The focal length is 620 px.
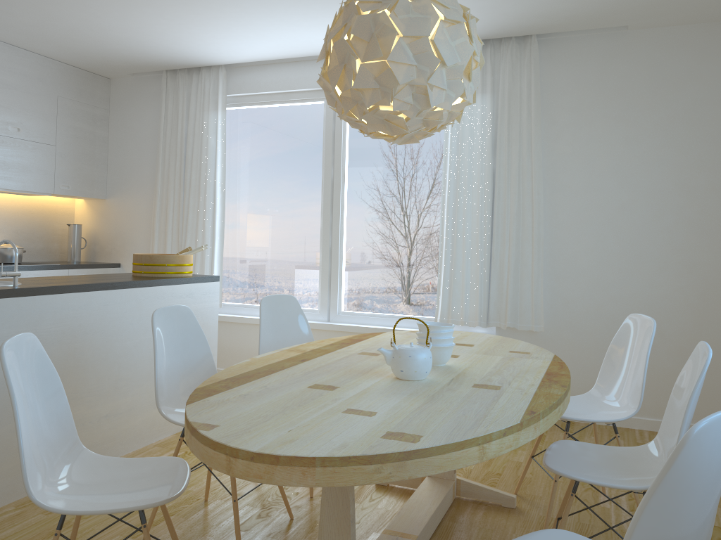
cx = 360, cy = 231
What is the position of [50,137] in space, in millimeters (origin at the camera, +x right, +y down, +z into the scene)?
(-2644, -796, 5313)

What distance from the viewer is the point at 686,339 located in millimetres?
4078

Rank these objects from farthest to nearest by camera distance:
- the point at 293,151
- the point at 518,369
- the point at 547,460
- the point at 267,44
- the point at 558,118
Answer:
the point at 293,151 → the point at 267,44 → the point at 558,118 → the point at 518,369 → the point at 547,460

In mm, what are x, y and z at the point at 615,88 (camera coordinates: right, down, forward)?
(1754, -980, 4282)

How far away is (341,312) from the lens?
5071mm

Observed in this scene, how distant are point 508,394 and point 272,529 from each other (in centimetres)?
125

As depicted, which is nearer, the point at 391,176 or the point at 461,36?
the point at 461,36

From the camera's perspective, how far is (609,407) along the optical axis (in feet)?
9.39

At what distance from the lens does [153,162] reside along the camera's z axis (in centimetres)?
573

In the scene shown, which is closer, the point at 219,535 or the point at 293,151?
the point at 219,535

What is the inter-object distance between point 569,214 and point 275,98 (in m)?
2.61

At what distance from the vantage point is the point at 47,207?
577cm

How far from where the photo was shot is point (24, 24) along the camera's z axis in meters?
4.49

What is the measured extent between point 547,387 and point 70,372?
2.27 metres

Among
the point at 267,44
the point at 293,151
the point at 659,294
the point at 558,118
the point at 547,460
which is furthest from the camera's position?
the point at 293,151

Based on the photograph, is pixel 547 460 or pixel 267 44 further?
pixel 267 44

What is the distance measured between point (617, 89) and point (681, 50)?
0.45m

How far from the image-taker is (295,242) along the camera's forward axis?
5.26 metres

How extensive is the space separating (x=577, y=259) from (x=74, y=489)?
11.5ft

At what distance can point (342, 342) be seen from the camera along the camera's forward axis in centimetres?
290

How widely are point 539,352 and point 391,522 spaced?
96 cm

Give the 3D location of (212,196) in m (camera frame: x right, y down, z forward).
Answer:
(-1.29, -0.30, 5.43)

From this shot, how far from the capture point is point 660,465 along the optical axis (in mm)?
2066
